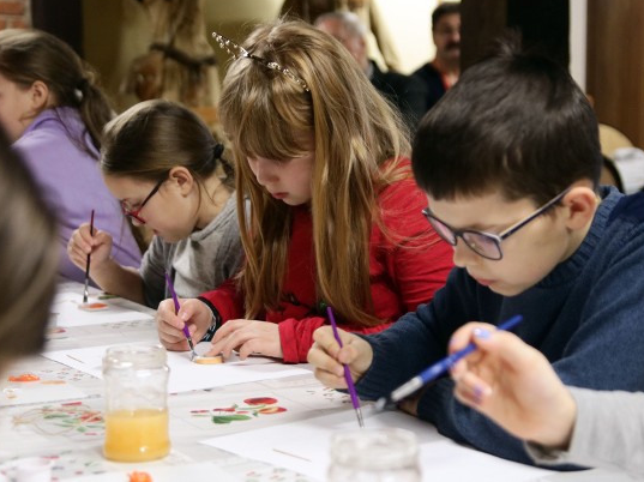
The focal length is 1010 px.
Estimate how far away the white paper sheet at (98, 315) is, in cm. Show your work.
Edges: (54, 317), (152, 317)
True span ≈ 22.4 cm
Apparent span = 152 − 54 = 98 px
Depth = focal length × true span ÷ apparent span = 1010 × 22.4 ÷ 98 = 230.9 cm
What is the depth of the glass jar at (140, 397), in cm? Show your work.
Edges: (135, 345), (136, 462)
True span ≈ 15.3 cm
Apparent span = √((136 − 135)² + (462 − 345)²) = 117 px
Depth = focal length × true span ÷ apparent span = 1010 × 15.3 ÷ 117 = 132.1 cm
